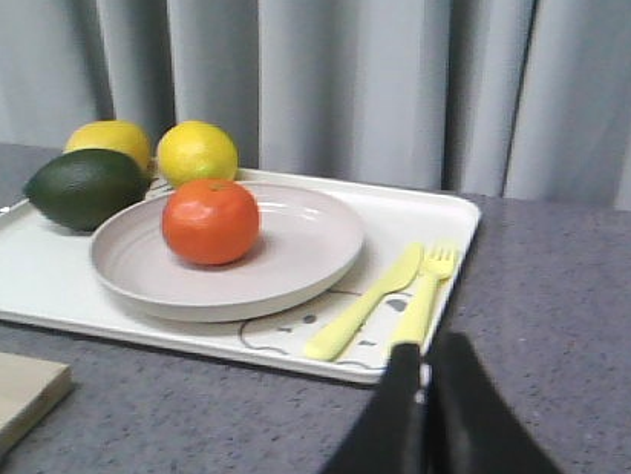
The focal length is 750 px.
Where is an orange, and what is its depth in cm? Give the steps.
Pixel: (209, 224)
Edges: (161, 221), (259, 221)
Size in pixels = 259 − 161 = 98 px
True size ≈ 6.9 cm
Depth = focal length × true size / size in pixels = 750 × 6.9 / 98 = 52.8 cm
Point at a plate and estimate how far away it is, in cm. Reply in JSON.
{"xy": [311, 243], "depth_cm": 61.5}
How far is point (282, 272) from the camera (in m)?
0.57
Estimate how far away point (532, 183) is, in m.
0.72
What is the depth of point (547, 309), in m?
0.54
